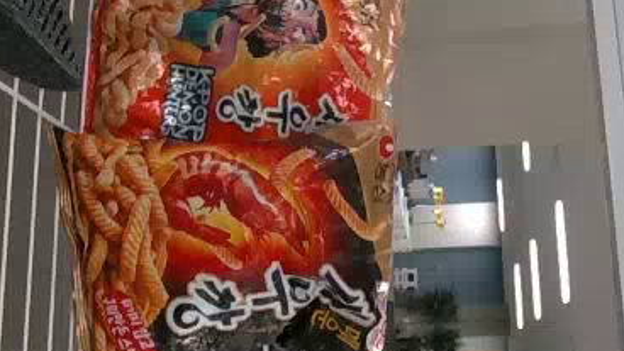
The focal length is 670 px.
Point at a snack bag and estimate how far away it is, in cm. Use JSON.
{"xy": [216, 246], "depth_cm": 38.4}
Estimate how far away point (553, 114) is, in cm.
201.7
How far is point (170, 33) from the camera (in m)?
0.432
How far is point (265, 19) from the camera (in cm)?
42.7
